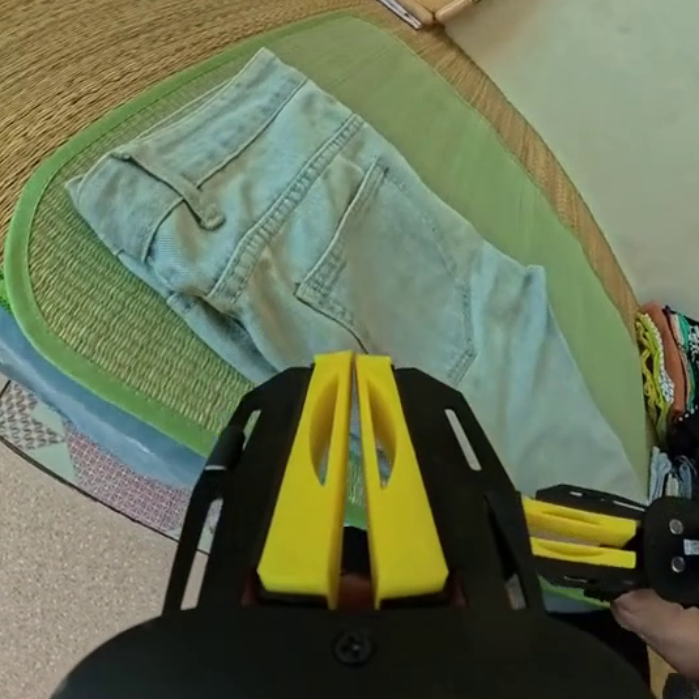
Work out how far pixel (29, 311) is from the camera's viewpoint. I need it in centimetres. Around 16.5 cm
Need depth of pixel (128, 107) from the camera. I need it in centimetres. Around 23.2 cm
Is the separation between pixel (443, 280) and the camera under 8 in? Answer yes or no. No
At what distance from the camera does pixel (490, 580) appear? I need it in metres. Around 0.058 m
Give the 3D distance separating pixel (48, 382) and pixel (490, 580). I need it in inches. Around 9.8 in
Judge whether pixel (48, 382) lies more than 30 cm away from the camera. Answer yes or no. No
